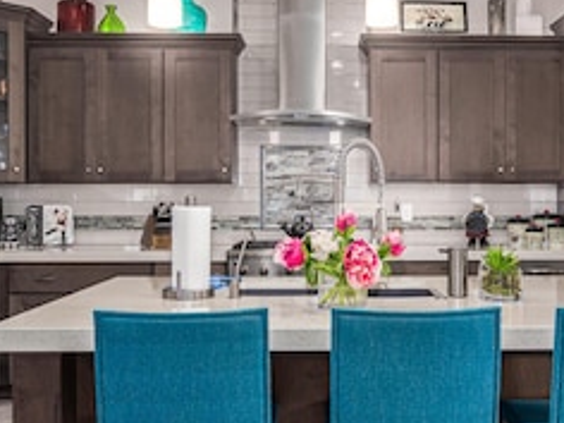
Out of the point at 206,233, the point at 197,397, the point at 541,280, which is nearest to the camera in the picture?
the point at 197,397

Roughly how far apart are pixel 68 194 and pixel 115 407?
389 cm

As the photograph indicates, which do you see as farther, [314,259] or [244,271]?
[244,271]

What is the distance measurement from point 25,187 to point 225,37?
69.2 inches

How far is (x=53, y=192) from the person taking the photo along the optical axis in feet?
18.5

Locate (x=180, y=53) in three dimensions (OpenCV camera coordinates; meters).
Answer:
(-0.66, -1.04, 5.28)

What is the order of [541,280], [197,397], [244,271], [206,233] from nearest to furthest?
1. [197,397]
2. [206,233]
3. [541,280]
4. [244,271]

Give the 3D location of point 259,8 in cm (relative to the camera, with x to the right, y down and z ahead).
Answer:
(-15, -142, 556)

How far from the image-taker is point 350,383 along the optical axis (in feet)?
6.42

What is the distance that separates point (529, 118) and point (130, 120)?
8.66 feet

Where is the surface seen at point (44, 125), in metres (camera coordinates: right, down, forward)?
(-1.55, -0.57, 5.34)

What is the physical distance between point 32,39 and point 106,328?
3.84 m

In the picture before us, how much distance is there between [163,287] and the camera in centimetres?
289

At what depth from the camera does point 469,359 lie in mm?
1938

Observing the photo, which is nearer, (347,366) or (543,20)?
(347,366)

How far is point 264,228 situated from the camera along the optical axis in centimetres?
558

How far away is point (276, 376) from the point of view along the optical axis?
2.41 meters

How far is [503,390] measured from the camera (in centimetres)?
244

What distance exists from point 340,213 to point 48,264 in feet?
9.65

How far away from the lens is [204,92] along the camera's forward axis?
530 cm

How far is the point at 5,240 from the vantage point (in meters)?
5.53

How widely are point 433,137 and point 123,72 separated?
210 cm
